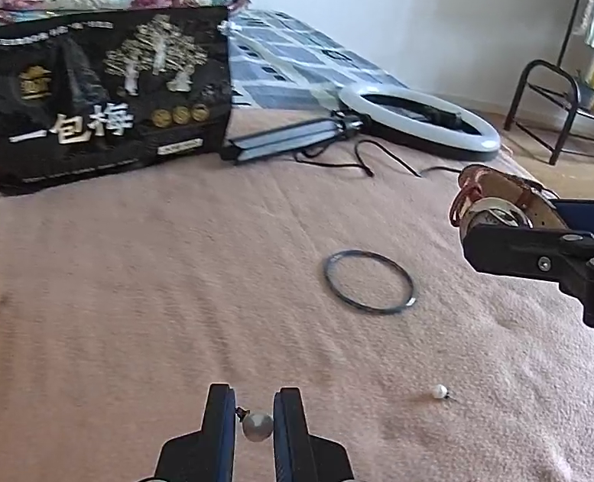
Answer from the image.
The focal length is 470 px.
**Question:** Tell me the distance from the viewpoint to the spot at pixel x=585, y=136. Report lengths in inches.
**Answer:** 89.9

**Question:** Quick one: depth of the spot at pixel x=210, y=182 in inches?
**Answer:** 16.7

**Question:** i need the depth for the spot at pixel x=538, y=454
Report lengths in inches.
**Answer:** 9.5

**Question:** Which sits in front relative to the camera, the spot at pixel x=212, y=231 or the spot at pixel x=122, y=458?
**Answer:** spot at pixel x=122, y=458

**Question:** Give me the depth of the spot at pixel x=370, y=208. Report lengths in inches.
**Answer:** 17.3

